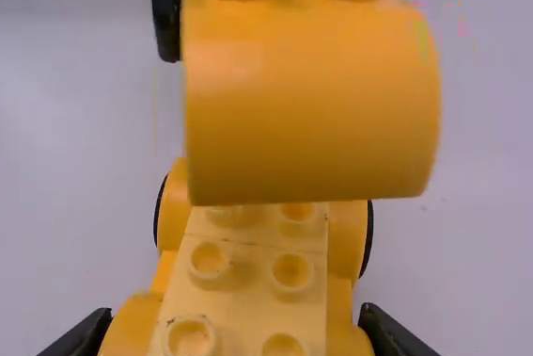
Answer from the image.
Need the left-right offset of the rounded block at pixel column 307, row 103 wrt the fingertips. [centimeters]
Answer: 0.9 cm right.
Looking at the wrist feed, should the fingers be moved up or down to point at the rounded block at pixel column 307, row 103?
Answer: Up.
